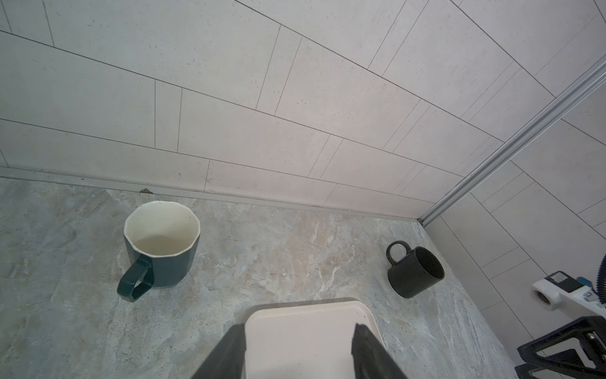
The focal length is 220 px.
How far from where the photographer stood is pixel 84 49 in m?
0.31

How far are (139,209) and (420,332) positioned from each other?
59.2 centimetres

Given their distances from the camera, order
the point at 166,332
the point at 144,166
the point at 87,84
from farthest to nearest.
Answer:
the point at 144,166 → the point at 87,84 → the point at 166,332

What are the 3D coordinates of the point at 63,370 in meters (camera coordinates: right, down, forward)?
(-0.272, 0.192, 0.233)

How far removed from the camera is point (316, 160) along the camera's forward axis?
556mm

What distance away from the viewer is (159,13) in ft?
1.01

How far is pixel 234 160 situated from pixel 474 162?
73.4 cm

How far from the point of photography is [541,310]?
1.919 ft

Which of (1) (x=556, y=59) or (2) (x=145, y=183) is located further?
(1) (x=556, y=59)

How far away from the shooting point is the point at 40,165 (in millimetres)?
385

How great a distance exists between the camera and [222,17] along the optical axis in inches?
12.96

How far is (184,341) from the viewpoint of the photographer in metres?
0.30

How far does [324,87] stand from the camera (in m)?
0.44

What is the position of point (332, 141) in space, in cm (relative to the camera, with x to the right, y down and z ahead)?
(6.8, -10.0, 53.0)

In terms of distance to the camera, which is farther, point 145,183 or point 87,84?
point 145,183

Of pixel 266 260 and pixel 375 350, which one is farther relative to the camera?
pixel 266 260

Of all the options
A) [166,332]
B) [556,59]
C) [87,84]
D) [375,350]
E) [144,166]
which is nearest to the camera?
[375,350]

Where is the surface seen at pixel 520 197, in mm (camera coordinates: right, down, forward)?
(634, 25, 665)

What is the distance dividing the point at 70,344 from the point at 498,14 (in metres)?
0.80

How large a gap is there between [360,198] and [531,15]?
0.48m

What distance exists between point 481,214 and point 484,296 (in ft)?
0.79

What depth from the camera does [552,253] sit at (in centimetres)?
59.0

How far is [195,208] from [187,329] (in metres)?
0.22
